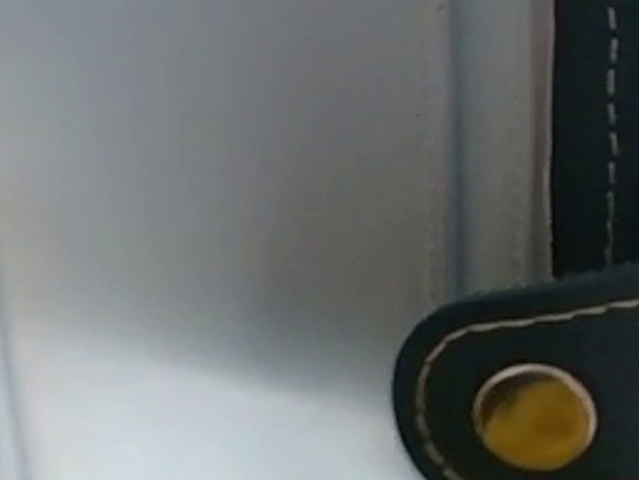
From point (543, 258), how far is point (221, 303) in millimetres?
35

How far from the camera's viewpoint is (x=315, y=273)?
0.106m

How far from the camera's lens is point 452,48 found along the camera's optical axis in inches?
3.80

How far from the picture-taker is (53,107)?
0.350 ft

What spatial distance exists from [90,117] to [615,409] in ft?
0.200

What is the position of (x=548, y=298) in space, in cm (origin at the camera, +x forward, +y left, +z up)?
(8.4, -1.9, -0.5)

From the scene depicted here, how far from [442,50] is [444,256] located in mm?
21

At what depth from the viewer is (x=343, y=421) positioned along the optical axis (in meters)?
0.111

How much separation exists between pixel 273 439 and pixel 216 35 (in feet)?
0.152

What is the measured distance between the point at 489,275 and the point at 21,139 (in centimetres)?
5.4

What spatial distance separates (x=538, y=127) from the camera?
3.81 inches

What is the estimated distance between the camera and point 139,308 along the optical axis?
0.366 ft

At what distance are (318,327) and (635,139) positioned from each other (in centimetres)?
3.7

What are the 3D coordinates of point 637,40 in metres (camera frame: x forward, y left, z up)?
(0.093, -0.029, 0.018)

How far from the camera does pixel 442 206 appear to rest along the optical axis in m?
0.102

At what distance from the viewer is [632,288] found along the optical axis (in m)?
0.083

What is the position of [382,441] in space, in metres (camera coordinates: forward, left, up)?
(0.110, -0.007, -0.022)

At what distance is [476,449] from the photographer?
0.088 meters
